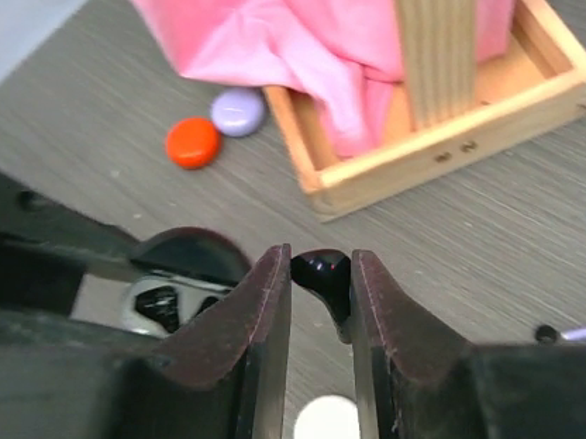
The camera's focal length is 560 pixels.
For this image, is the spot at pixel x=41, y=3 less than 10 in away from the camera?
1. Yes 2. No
2
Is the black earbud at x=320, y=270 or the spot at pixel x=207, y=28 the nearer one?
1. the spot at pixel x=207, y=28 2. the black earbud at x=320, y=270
2
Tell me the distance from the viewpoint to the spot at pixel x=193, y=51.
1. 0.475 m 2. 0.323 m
1
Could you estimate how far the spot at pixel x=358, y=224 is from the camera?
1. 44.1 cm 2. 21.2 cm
1
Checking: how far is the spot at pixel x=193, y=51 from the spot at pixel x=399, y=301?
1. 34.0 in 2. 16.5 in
2
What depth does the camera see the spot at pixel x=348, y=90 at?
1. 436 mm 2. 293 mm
1
